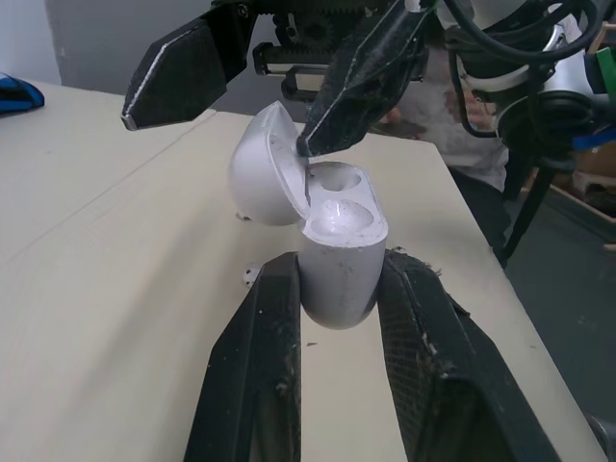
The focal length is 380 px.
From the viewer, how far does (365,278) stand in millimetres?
80

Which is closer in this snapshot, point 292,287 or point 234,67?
point 292,287

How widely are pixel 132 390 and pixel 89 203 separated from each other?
0.681ft

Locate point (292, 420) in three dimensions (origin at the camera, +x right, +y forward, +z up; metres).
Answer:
(-0.002, 0.060, -0.031)

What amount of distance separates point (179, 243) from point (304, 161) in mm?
228

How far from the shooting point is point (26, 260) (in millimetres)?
260

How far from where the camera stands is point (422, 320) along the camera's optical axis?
0.211ft

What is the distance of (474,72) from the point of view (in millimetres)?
263

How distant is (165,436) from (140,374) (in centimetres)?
3.8

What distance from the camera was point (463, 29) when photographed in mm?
190

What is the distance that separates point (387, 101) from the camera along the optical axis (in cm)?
9.8

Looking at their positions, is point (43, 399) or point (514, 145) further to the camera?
point (514, 145)

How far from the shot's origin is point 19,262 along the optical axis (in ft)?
0.845

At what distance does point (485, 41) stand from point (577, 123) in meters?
0.124

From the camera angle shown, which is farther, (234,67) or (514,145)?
(514,145)

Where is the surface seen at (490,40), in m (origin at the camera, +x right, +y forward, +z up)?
(0.091, 0.184, 0.093)

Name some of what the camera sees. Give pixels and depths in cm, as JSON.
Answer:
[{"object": "earbud case", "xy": [339, 260], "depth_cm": 7.7}, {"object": "lid", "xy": [257, 168], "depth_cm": 8.5}]

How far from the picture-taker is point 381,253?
8.2 cm
